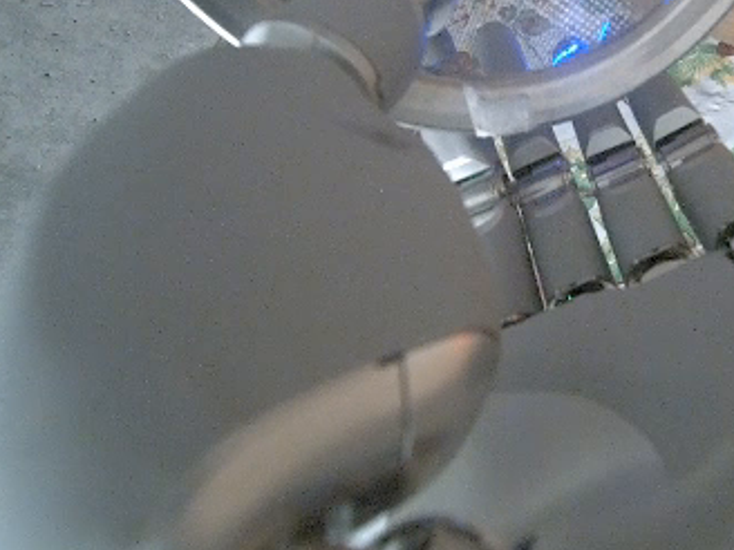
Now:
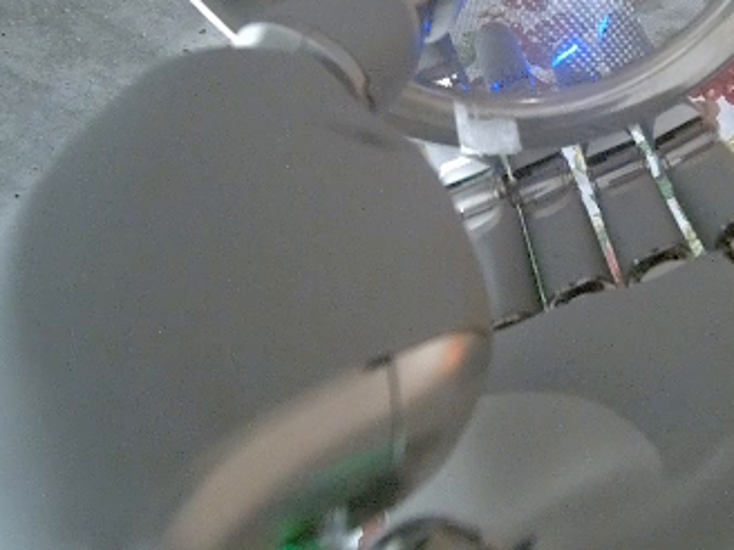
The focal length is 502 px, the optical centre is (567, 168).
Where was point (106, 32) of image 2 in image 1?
out of view
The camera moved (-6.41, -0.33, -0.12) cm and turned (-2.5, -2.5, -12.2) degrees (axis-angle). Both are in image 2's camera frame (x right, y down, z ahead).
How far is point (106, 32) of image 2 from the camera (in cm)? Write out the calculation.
Same point in image 1: out of view, so can't triangulate
Estimated depth ≈ 60.5 cm
